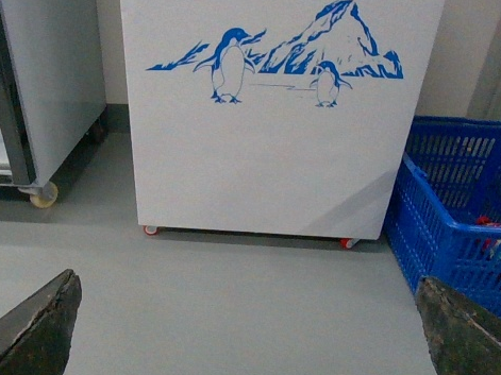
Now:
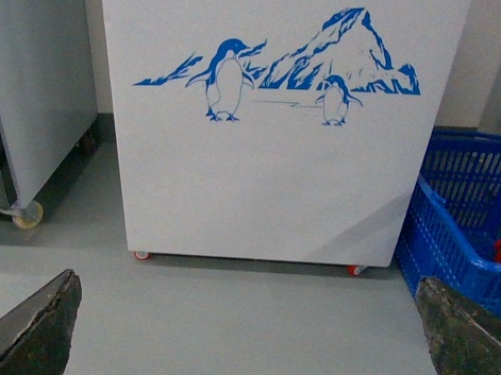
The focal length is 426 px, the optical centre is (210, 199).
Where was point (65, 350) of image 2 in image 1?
on the gripper
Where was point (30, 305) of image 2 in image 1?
on the gripper
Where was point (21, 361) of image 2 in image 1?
on the gripper
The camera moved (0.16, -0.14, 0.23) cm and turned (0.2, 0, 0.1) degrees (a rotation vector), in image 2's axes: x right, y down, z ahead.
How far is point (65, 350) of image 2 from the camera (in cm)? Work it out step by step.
In image 1: it moves with the camera, so can't triangulate
Depth by eye ≈ 9.1 cm
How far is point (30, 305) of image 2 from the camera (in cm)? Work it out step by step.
In image 1: it moves with the camera, so can't triangulate
Depth by eye ≈ 8.2 cm
